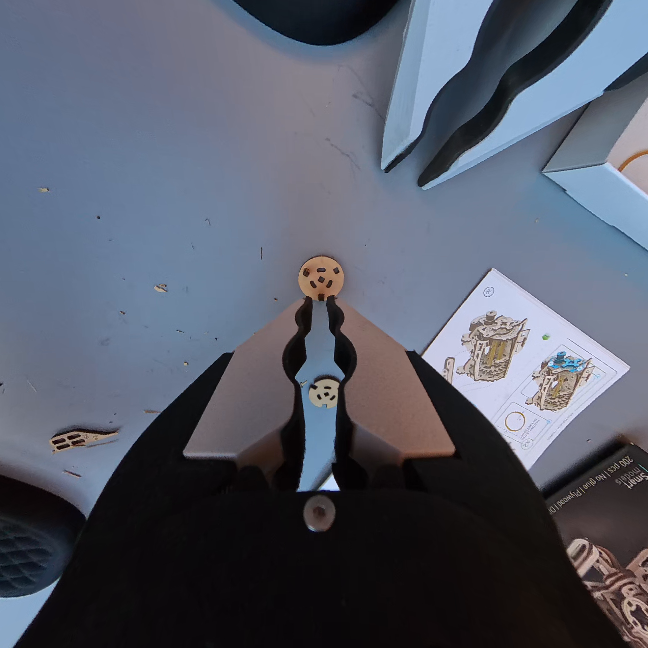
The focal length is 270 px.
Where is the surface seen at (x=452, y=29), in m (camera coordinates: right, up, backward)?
(0.037, 0.086, -0.079)

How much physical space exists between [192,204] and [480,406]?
0.744 ft

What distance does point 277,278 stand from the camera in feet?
0.510

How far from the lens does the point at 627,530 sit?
0.643 ft

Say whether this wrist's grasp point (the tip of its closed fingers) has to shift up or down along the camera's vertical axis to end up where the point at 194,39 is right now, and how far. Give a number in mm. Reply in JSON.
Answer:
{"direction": "up", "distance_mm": 106}

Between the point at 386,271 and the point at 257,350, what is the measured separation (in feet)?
0.310

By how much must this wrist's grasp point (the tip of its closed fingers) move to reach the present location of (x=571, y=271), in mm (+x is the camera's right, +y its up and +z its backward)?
(151, 19, -11)

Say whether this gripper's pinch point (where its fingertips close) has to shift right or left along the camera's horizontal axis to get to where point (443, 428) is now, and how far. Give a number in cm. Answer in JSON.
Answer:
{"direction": "right", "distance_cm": 3.2}

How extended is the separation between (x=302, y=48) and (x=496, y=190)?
11.5cm

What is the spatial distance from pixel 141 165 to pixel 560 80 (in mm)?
168

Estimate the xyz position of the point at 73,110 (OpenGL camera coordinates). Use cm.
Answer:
(-11.1, 9.4, -12.0)

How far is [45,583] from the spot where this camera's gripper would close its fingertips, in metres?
0.332

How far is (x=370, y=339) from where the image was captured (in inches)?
4.00

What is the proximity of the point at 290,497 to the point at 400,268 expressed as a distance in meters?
0.134

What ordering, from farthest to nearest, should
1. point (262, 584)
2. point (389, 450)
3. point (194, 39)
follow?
point (194, 39) > point (389, 450) > point (262, 584)

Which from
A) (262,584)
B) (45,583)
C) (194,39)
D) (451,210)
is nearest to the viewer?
(262,584)

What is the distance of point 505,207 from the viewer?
0.148 metres

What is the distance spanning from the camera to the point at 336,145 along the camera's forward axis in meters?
0.132

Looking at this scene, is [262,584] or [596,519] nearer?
[262,584]

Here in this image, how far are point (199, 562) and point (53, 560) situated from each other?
0.297 m

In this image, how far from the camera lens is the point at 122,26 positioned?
11.1 cm

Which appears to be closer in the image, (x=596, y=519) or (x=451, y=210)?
(x=451, y=210)

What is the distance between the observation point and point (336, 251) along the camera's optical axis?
152mm

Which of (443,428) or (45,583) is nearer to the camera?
(443,428)

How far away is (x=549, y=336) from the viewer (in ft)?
0.594

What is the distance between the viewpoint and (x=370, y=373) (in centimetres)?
8.7

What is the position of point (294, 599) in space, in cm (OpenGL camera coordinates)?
(-0.4, -4.1, -4.1)
